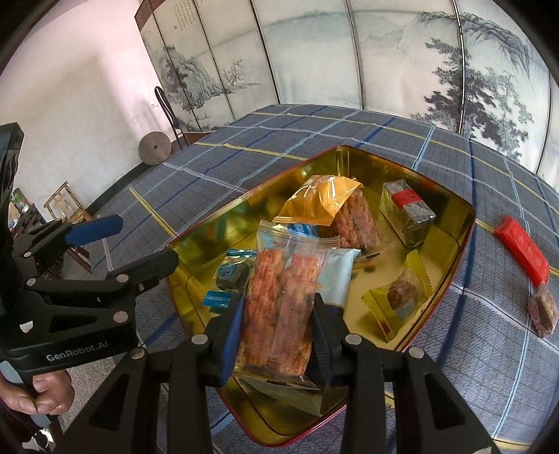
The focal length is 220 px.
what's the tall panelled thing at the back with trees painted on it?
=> a folding screen
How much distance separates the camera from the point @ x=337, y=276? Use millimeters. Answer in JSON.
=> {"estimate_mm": 150}
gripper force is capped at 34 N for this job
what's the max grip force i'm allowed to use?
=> 34 N
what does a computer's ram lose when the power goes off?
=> whatever data it was holding
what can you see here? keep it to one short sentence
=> a black gripper, a shiny gold container of wrapped snacks, a striped blue cloth, a couple of loose packets and a painted screen behind.
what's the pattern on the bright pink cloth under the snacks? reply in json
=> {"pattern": "stripes in a plaid layout", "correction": "the cloth is dark blue-grey, not bright pink"}
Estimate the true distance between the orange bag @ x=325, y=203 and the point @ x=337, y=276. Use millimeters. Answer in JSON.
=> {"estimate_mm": 67}
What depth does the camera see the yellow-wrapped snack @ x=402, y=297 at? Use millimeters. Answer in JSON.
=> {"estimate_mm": 130}
